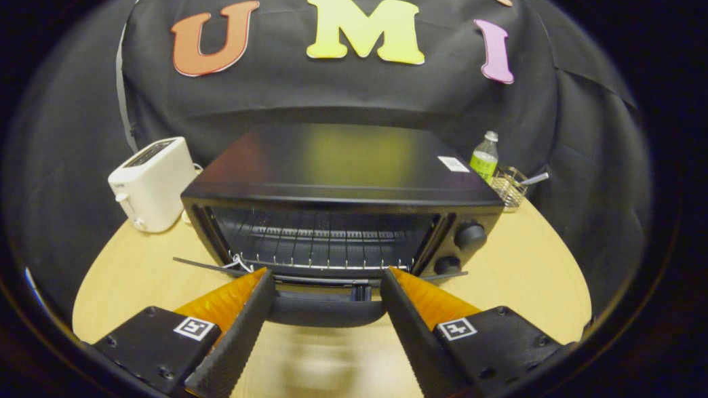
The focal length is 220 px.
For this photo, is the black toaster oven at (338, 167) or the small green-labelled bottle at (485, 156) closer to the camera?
the black toaster oven

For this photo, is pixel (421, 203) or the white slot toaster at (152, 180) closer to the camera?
pixel (421, 203)

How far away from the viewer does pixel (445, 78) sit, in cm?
52.7 cm

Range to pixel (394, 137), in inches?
12.1 in

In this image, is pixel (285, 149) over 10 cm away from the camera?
yes

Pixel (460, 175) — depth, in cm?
22.2 cm

